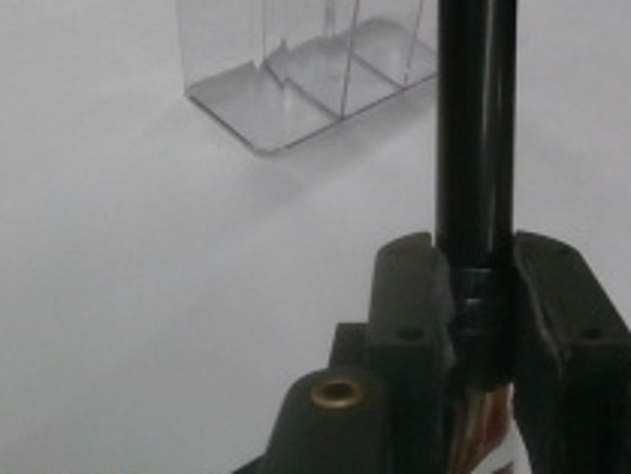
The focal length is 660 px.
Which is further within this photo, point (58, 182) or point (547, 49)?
point (547, 49)

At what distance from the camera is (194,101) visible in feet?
0.959

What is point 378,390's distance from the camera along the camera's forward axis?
68 millimetres

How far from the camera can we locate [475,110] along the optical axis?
0.257 ft

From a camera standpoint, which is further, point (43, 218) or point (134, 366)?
point (43, 218)

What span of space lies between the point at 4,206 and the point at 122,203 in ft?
0.125

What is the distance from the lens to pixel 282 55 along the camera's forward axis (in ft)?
0.806

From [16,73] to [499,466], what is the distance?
27.6cm

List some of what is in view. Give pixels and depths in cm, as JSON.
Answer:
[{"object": "tube", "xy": [478, 98], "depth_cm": 7.8}]

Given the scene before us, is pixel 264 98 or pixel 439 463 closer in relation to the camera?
pixel 439 463

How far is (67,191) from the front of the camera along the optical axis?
25.2 centimetres

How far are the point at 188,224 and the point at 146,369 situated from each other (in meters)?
0.061

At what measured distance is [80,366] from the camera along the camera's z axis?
204mm

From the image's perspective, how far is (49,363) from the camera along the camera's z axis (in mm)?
204

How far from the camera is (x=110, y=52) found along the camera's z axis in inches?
12.35

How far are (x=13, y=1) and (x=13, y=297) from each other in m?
0.181

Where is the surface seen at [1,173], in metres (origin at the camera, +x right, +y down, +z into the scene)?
(-0.112, -0.023, 0.256)

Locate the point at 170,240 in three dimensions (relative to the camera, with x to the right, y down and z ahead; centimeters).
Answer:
(-5.0, 0.1, 24.0)
